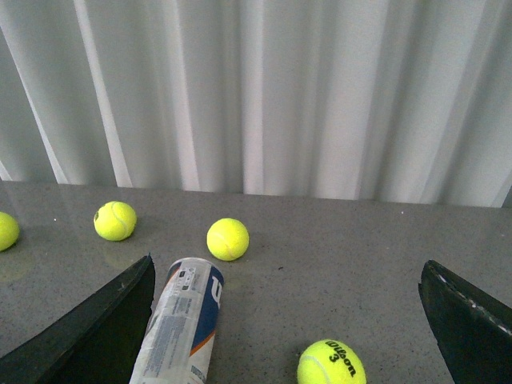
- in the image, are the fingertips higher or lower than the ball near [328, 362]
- higher
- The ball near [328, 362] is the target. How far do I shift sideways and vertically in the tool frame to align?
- right: 6.2 centimeters, then down: 22.3 centimeters
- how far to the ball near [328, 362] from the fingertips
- 25.6 centimeters
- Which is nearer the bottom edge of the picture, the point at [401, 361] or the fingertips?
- the point at [401, 361]
